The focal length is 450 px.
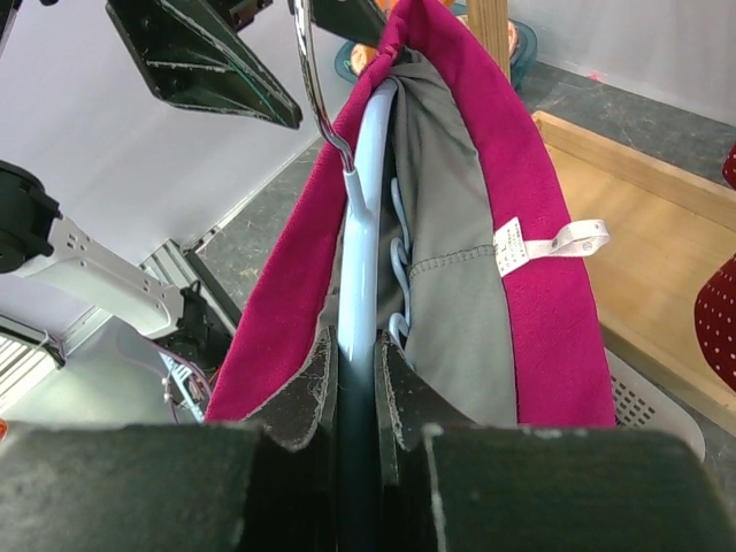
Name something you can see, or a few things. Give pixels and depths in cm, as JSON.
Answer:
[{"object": "skirt", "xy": [541, 161], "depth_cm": 22.0}]

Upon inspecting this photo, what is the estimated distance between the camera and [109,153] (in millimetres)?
757

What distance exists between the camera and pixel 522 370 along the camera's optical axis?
7.60 inches

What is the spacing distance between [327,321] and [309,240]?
0.04 m

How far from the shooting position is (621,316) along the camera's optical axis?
21.85 inches

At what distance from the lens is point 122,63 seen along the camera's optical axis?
0.70 m

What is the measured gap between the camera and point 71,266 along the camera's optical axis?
1.537 ft

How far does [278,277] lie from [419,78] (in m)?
0.13

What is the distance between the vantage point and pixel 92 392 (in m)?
0.79

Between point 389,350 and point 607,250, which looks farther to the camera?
point 607,250

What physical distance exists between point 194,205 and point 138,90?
0.797 feet

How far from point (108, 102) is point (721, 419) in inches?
36.41

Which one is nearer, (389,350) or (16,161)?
(389,350)

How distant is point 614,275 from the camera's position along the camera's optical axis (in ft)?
1.91

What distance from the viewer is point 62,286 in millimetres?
485

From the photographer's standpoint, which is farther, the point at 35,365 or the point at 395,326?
the point at 35,365

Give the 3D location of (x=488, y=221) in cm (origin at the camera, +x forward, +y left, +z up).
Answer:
(23.0, -6.3, 2.9)

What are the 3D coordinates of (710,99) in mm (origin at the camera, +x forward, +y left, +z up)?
(646, -501, 258)
